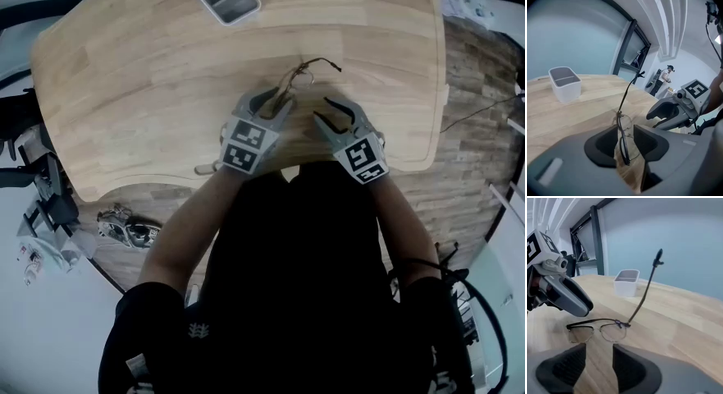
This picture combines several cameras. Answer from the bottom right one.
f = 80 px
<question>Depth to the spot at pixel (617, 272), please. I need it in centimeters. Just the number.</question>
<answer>124.4</answer>
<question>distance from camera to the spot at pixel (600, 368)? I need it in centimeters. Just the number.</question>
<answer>9.6</answer>
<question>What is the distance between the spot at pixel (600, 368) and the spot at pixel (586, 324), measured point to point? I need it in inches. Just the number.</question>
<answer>4.6</answer>
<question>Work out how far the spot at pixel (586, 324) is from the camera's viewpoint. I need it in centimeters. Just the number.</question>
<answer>18.4</answer>
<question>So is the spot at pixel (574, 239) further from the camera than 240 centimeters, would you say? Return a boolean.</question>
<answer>false</answer>
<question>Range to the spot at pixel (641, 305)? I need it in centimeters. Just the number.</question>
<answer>28.1</answer>
